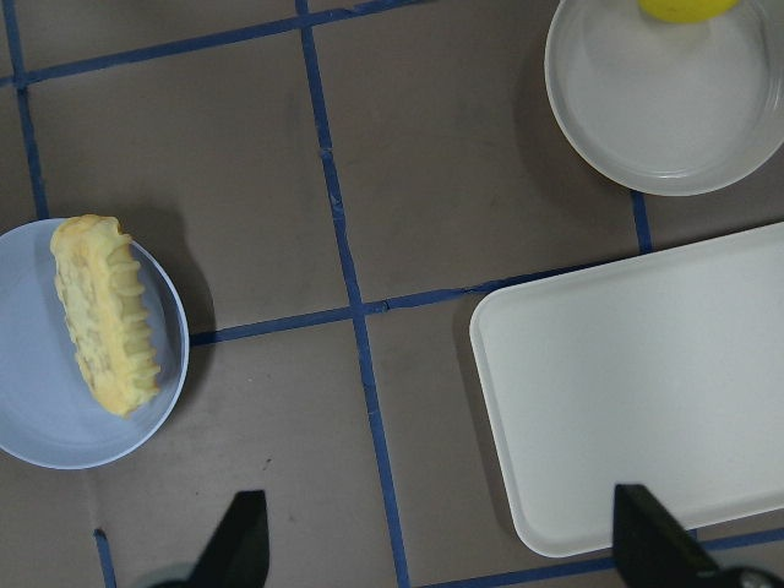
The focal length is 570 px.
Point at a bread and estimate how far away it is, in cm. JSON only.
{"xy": [99, 287], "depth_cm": 40.9}
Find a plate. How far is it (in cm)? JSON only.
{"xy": [53, 423], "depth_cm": 47.5}
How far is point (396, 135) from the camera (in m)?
0.461
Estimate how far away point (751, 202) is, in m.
0.453
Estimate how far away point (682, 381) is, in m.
0.457
